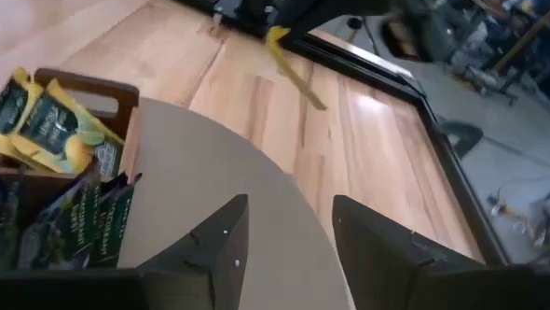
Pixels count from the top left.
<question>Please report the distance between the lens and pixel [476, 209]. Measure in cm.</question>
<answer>40.4 cm</answer>
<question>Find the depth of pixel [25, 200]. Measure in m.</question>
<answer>0.177 m</answer>
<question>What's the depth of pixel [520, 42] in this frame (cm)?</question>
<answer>369.4 cm</answer>
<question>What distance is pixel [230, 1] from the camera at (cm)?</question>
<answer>54.3 cm</answer>
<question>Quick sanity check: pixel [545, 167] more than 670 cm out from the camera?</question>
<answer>no</answer>
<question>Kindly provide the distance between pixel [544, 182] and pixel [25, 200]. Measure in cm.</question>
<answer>371.6 cm</answer>
